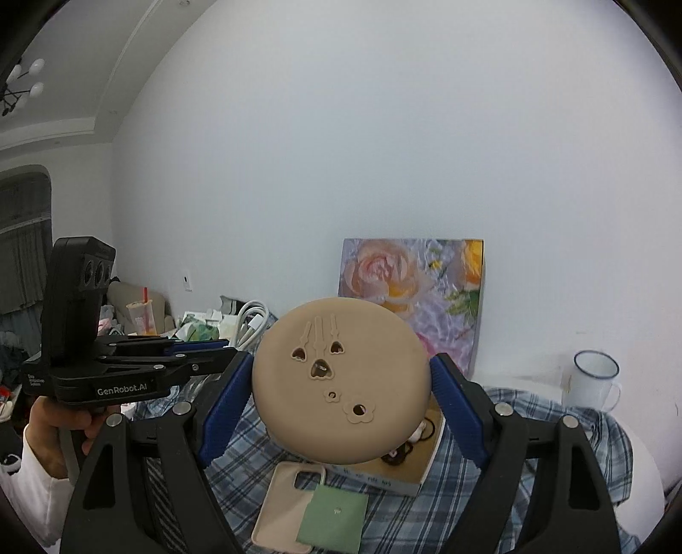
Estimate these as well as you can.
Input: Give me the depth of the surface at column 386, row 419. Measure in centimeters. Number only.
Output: 9.1
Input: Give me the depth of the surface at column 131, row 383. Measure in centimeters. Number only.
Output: 10.3
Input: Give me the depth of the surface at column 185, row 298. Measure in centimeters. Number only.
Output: 110.6
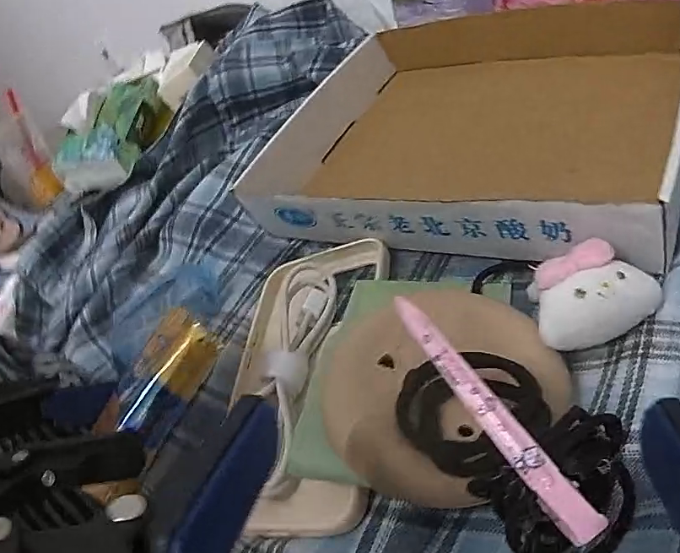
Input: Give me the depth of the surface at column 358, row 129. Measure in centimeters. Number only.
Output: 35.9
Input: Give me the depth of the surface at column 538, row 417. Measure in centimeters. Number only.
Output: 12.7
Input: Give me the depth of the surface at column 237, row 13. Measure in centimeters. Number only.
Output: 61.8
